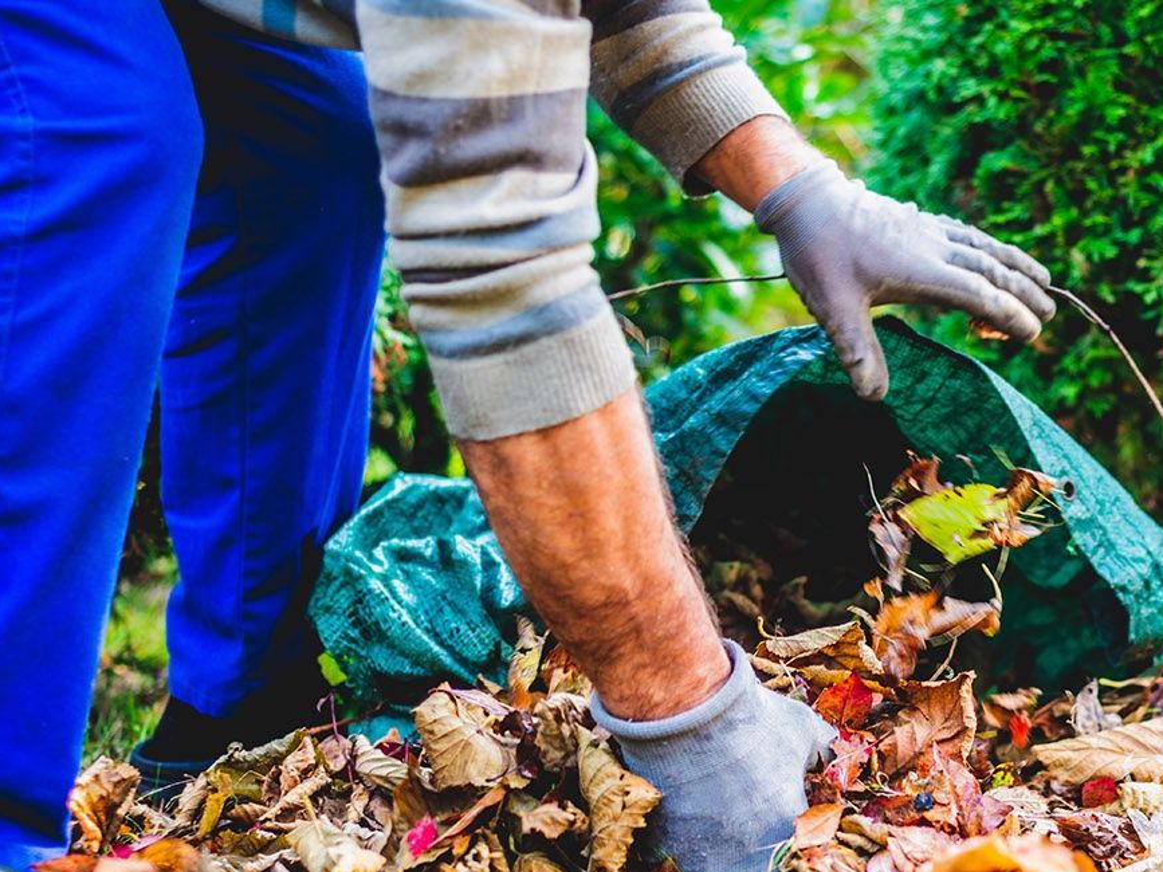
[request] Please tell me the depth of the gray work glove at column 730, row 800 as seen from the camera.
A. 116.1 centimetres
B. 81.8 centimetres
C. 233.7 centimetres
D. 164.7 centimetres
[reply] A.
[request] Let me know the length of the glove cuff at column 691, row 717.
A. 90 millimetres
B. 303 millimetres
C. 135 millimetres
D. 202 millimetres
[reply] A.
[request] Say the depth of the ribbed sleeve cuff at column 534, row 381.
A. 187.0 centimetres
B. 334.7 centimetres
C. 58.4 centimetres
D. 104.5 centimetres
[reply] D.
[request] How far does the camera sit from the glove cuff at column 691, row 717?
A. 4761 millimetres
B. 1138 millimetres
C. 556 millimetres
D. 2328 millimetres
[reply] B.
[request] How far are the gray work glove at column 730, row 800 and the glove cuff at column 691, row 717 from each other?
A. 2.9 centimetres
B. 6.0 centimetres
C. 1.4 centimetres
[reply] B.
